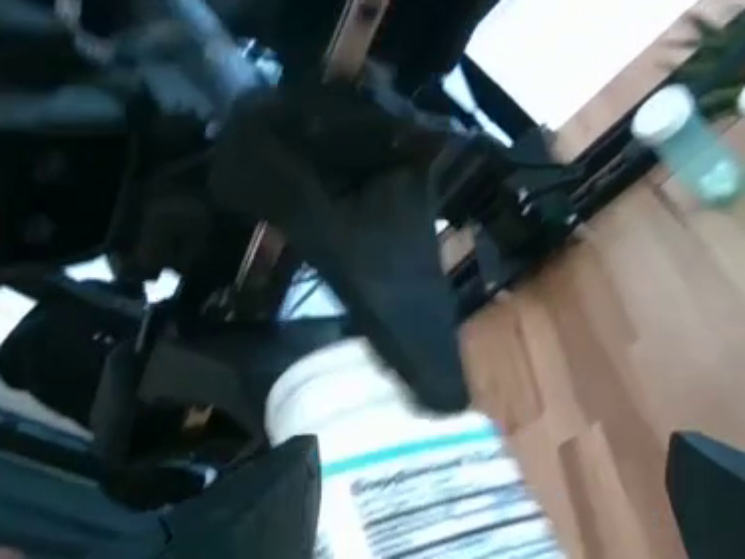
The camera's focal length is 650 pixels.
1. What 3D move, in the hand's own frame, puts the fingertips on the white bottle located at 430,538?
left by 1.3cm, down by 2.0cm, forward by 0.6cm
